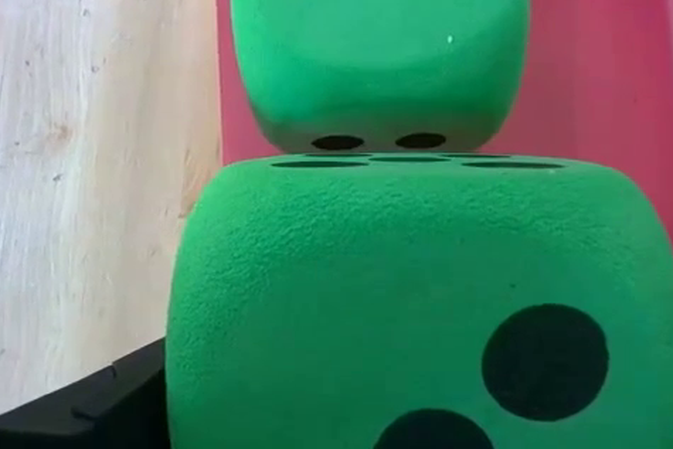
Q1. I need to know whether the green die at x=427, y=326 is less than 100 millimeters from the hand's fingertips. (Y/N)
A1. Y

